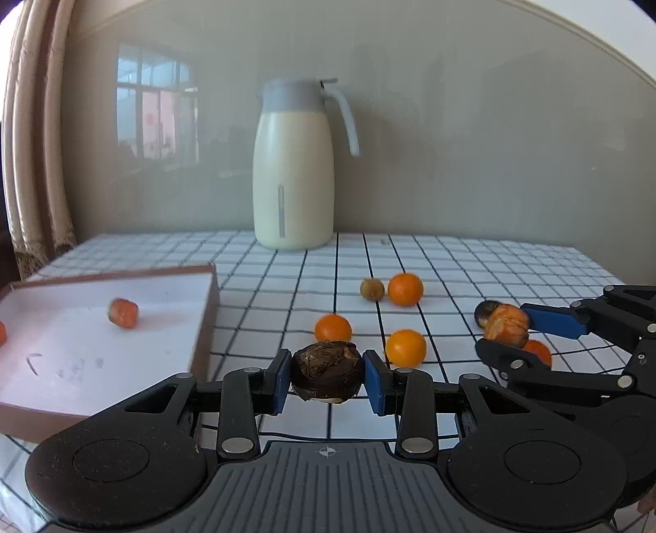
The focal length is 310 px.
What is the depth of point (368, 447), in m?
0.061
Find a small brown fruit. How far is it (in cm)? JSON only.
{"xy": [509, 324], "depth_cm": 17.1}
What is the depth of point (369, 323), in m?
0.310
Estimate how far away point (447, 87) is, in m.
0.459
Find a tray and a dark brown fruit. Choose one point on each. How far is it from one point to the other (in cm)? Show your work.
Tray: pixel (89, 352), depth ≈ 23.3 cm
Dark brown fruit: pixel (329, 369), depth ≈ 13.4 cm
Difference across the image ≈ 24.0 cm
Depth difference = 23.3 − 13.4 = 9.9 cm
Total distance = √(difference across the image² + depth difference²) = √(24.0² + 9.9²) = 26.0 cm
